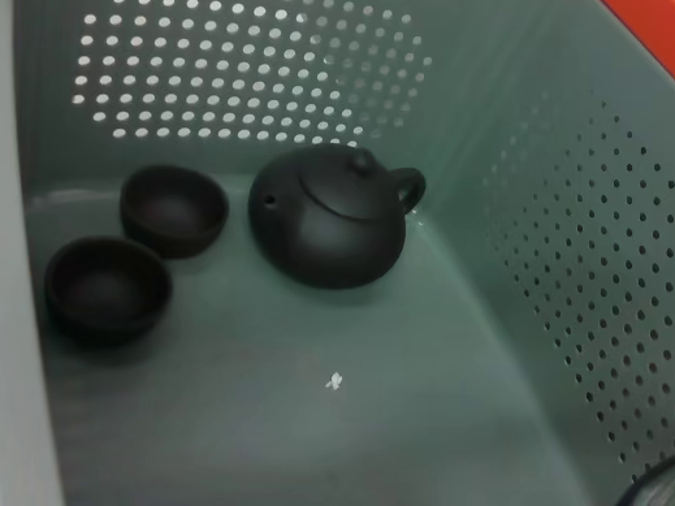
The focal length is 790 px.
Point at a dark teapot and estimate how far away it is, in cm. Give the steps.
Pixel: (332, 216)
Edges: (251, 186), (404, 242)
Size in pixels = √((404 - 251)² + (242 - 186)²) = 163 px
Actual size ≈ 8.1 cm
Distance from the camera = focal length · actual size / size in pixels = 790 · 8.1 / 163 = 39.3 cm
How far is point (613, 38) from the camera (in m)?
0.36
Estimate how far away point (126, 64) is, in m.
0.34
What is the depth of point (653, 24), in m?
0.34
